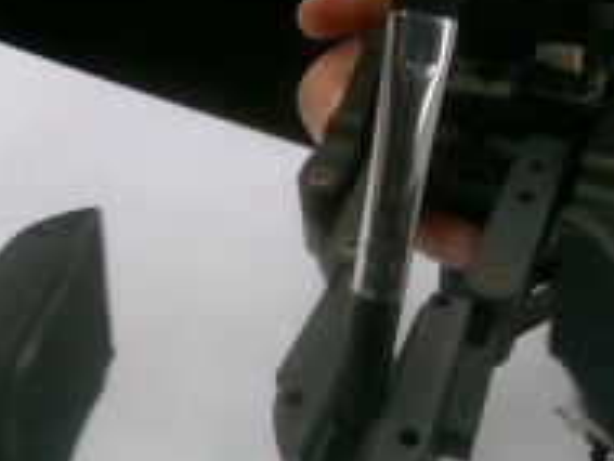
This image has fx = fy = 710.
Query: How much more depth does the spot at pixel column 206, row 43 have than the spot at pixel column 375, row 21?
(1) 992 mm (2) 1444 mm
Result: (1)
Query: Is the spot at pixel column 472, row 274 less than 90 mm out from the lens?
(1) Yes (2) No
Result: (2)
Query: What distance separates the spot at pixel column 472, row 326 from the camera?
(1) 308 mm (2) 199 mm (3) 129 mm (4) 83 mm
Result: (3)
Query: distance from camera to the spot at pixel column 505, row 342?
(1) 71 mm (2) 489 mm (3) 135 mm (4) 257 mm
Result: (3)
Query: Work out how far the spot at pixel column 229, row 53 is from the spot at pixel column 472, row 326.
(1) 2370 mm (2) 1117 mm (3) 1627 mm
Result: (2)
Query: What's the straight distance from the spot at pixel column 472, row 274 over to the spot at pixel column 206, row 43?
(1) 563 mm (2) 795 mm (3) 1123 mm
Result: (3)
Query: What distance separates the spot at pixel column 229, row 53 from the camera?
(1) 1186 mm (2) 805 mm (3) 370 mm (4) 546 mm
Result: (1)
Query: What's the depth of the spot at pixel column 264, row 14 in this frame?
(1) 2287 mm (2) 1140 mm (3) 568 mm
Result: (2)
